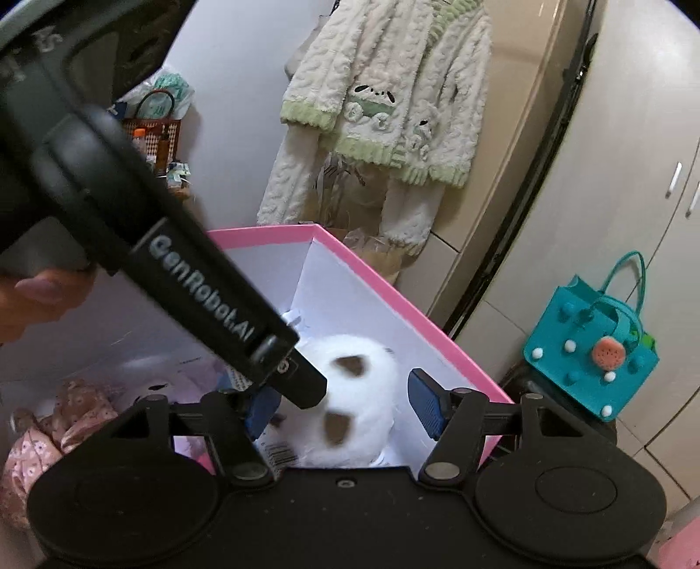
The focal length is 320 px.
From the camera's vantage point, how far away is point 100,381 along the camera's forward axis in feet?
0.64

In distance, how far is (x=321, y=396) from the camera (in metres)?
0.14

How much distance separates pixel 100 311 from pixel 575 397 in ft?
2.71

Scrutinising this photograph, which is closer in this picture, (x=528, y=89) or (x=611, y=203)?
(x=611, y=203)

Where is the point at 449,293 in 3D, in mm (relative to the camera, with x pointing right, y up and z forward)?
(383, 43, 1141)

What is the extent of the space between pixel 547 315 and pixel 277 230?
615mm

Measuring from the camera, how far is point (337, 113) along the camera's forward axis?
651 millimetres

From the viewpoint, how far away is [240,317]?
75 millimetres

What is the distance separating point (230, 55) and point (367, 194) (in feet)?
2.59

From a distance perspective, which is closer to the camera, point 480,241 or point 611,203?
point 611,203

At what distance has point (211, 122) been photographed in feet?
3.46

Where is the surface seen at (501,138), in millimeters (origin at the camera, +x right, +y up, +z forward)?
(486, 515, 825)

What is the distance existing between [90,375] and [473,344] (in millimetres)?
954

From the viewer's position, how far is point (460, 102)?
2.460 ft

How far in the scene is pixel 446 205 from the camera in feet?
3.40

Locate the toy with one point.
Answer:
[363,394]

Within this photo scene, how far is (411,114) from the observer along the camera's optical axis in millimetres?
737

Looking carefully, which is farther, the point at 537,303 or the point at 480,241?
the point at 480,241
